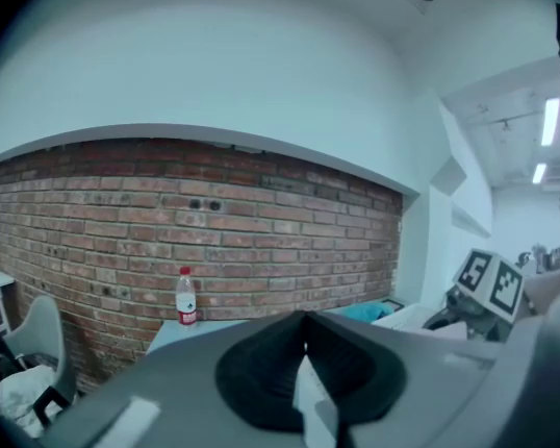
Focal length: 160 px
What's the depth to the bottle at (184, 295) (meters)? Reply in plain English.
The bottle at (184, 295) sits about 0.452 metres away.
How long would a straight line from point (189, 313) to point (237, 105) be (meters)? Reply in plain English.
~0.704 metres
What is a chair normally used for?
It is used for sitting on.
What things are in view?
A bottle with a red cap, a table, a grey chair, a brick wall, ceiling lights and a white block with black square markers are in view.
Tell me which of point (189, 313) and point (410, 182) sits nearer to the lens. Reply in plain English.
Point (189, 313) sits closer.
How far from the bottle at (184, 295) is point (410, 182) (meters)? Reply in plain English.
That's roughly 1.165 metres.
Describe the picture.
A wide-angle view from a gripper shows a bottle standing on a table in front of a brick wall, with a chair to the left and a brightly lit room to the right.
